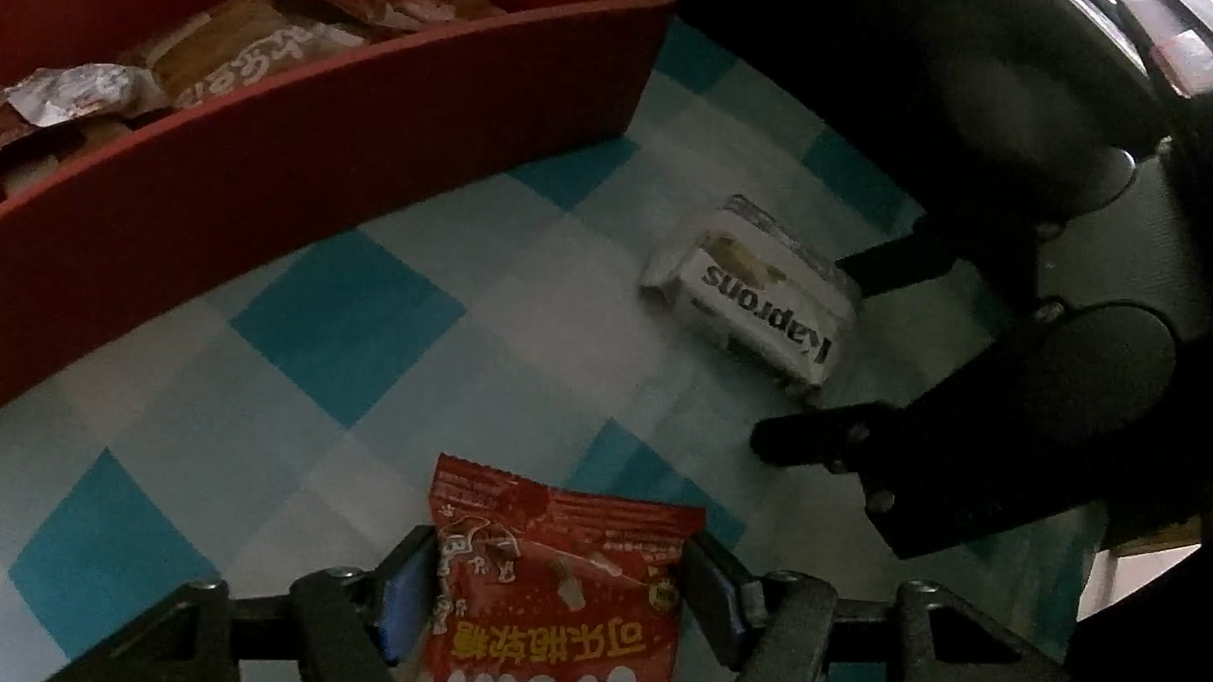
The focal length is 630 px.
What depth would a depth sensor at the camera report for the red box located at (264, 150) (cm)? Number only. 14.9
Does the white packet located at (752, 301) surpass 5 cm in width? yes
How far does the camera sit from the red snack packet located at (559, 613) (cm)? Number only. 13.4
